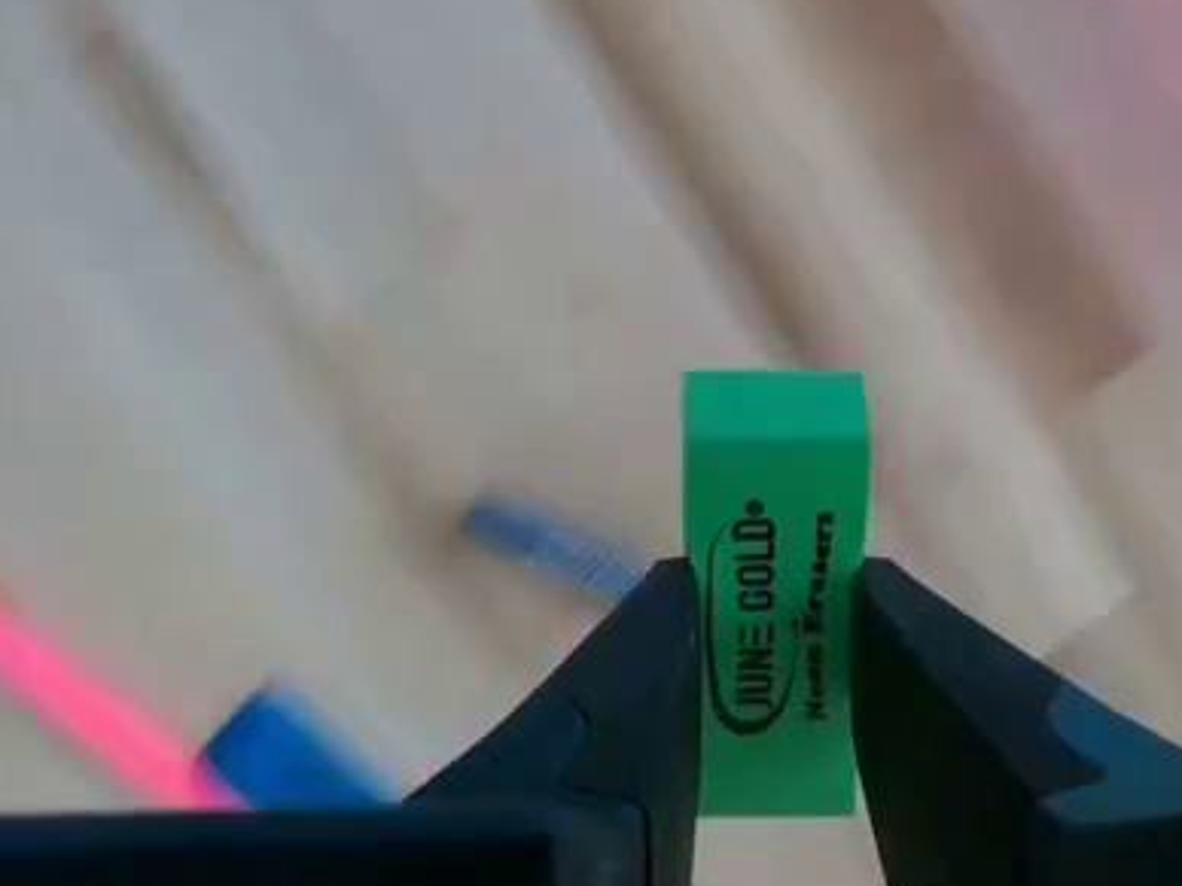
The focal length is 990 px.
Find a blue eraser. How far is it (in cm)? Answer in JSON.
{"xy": [281, 762], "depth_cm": 22.5}
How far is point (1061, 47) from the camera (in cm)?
25.7
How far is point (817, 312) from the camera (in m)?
0.247
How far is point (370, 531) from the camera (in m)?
0.233
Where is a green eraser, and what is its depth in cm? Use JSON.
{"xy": [775, 421], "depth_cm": 9.7}
